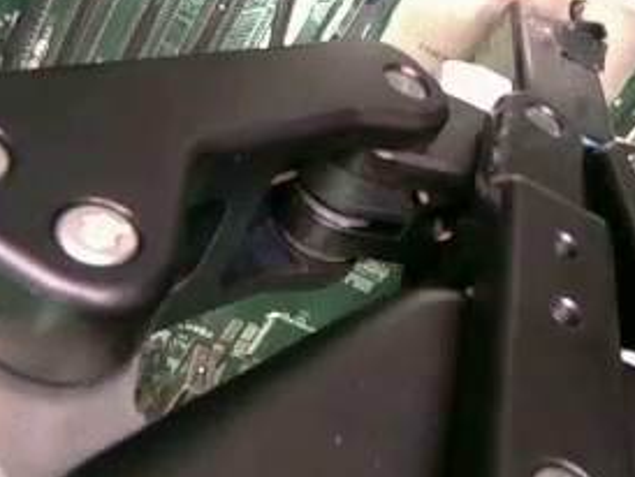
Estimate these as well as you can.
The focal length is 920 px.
[INFO] nearer of the spot at pixel (318, 343) and the spot at pixel (427, 93): the spot at pixel (318, 343)
[INFO] the spot at pixel (316, 5) compared to the spot at pixel (594, 448), nearer: the spot at pixel (594, 448)
[INFO] closest to lens, the spot at pixel (235, 272) or the spot at pixel (383, 448): the spot at pixel (383, 448)
